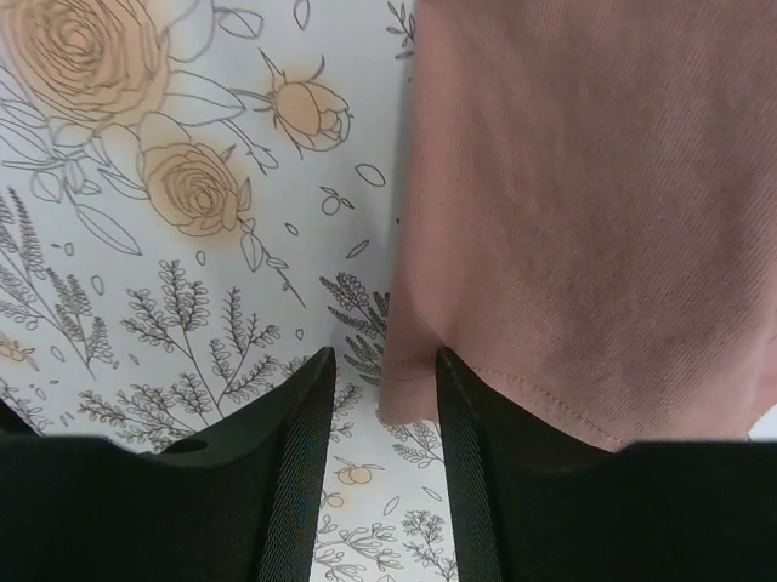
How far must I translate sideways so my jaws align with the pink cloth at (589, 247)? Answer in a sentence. In the left-right direction, the pink cloth at (589, 247) is displaced from the claw by 55 millimetres to the right.
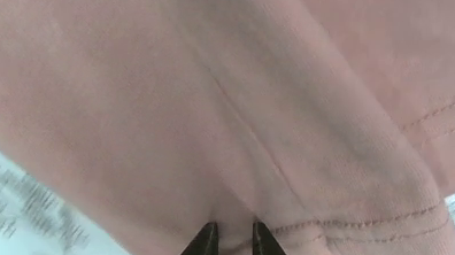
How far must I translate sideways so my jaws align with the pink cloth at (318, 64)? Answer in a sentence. In the left-right direction, the pink cloth at (318, 64) is displaced from the claw by 22 millimetres to the right.
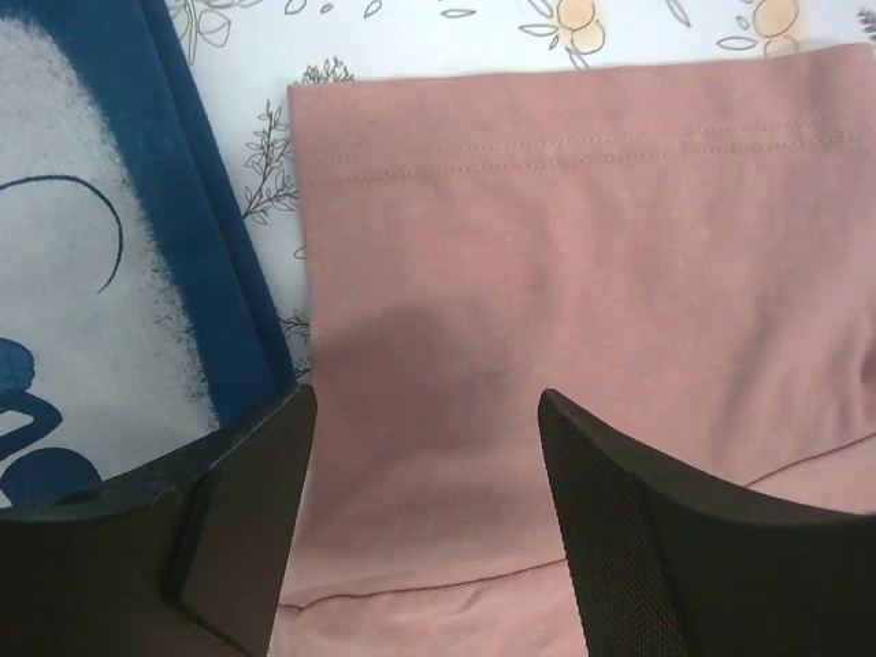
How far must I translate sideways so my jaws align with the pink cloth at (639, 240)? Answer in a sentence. In the left-right direction, the pink cloth at (639, 240) is displaced from the claw by 66 millimetres to the right.
